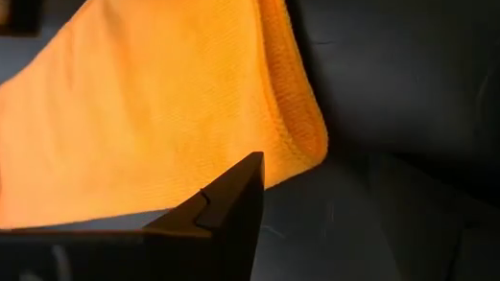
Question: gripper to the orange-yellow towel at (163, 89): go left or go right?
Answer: Left.

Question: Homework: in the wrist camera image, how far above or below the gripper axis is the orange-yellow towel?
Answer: 0.3 inches up.

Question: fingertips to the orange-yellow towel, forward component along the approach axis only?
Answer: About 2.8 inches.

